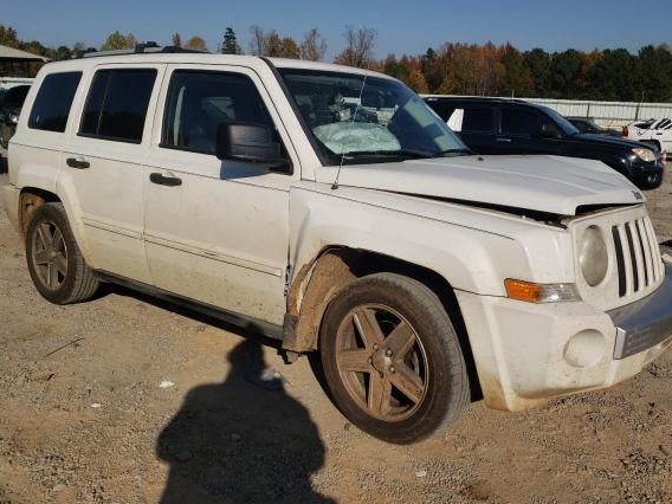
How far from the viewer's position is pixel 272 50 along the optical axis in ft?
32.8

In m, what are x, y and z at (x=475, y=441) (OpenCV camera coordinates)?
(0.74, 1.01, 3.35)

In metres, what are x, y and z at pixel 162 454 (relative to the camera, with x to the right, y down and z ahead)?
(-0.86, 1.01, 3.13)

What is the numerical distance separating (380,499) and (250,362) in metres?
1.68

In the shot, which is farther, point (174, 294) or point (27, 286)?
point (27, 286)

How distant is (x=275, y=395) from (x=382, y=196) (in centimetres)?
144

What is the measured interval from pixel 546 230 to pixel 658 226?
25.3 feet

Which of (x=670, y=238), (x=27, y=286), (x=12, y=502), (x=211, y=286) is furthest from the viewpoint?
(x=670, y=238)

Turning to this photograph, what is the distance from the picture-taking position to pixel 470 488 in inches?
116

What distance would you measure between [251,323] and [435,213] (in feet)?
4.63

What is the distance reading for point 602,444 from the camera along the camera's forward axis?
10.9 ft

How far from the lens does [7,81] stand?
1347 inches

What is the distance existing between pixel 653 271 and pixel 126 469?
2858 mm

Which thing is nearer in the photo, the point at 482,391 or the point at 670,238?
the point at 482,391

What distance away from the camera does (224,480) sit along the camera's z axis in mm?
2938

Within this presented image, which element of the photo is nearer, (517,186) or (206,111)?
(517,186)

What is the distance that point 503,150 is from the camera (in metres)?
11.0

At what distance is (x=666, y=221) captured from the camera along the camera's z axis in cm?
991

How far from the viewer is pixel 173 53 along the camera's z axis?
168 inches

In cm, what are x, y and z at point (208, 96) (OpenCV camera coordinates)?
(-80, -97, 396)

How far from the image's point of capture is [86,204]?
461cm

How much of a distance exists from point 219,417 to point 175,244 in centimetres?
115

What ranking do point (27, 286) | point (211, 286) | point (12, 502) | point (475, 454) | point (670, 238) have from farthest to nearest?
point (670, 238)
point (27, 286)
point (211, 286)
point (475, 454)
point (12, 502)
